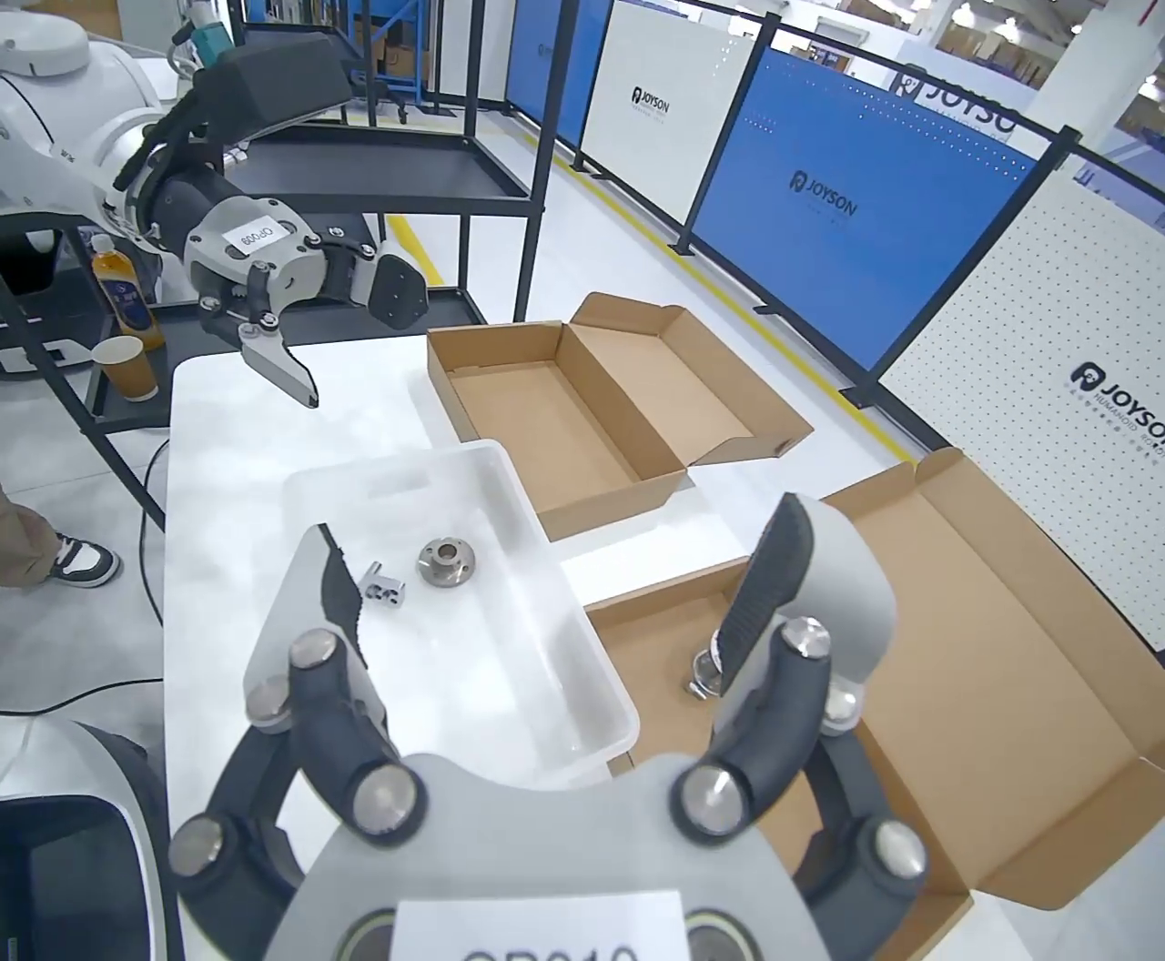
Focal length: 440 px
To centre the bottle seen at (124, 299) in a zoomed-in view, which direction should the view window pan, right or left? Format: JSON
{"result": "left"}
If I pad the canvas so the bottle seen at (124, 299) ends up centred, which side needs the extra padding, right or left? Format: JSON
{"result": "left"}
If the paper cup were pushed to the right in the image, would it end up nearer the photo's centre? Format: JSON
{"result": "yes"}
